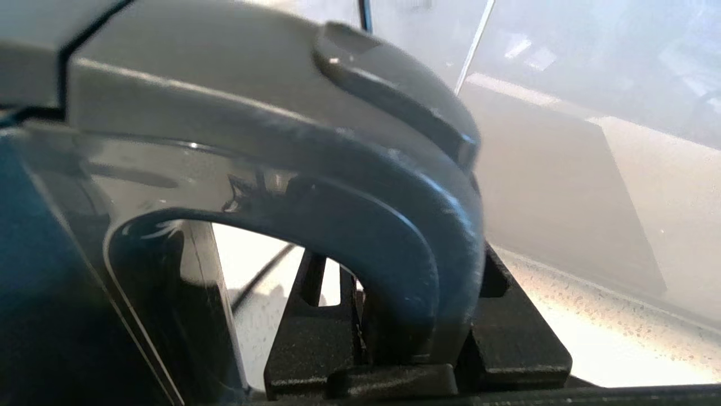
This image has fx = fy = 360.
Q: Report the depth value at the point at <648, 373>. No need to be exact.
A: 28 centimeters.
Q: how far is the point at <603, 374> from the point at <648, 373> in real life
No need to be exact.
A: 3 centimeters.
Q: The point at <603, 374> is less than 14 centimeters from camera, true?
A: Nope.
